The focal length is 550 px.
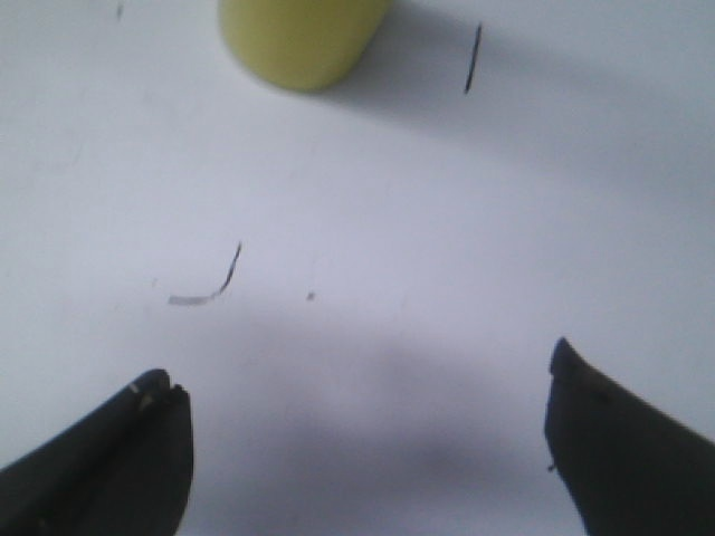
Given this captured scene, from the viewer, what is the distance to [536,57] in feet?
0.923

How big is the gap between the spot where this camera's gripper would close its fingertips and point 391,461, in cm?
13.3

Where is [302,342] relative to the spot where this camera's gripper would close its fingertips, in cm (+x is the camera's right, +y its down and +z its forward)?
(-2.5, 0.5, 11.5)

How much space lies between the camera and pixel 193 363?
0.219 m

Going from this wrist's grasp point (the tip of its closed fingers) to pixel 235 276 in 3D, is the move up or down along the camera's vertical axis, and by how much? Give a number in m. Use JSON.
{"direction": "up", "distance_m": 0.023}

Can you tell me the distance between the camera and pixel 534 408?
10.10 inches

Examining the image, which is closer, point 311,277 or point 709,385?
point 311,277

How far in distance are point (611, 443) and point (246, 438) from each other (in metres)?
0.162

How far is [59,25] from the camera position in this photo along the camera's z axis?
222mm

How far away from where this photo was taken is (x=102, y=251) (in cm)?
21.5

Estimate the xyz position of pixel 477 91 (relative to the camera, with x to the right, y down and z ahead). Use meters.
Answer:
(0.060, -0.080, 0.270)

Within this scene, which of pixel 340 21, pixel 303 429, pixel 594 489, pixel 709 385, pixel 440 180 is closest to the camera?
pixel 594 489

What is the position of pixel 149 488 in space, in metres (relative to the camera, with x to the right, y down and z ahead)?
(-0.036, 0.041, 0.098)

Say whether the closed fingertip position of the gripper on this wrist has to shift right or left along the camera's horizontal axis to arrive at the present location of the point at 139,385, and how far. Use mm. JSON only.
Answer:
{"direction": "left", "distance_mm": 43}

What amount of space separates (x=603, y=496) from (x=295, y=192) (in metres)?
0.174

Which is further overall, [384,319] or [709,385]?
[709,385]

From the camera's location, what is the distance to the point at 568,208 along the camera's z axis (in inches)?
10.80

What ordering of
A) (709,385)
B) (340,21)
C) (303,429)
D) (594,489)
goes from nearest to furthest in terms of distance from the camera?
(594,489)
(340,21)
(303,429)
(709,385)

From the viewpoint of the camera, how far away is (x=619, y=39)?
29.7 cm

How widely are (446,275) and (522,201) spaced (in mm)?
55

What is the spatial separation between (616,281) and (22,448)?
0.268 meters

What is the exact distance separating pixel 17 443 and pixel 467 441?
17.9cm

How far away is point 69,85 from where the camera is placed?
219mm

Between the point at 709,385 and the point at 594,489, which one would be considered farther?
the point at 709,385

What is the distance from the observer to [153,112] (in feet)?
0.744

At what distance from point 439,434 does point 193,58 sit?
194 millimetres

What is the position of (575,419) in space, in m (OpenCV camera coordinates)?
(0.041, 0.030, 0.102)
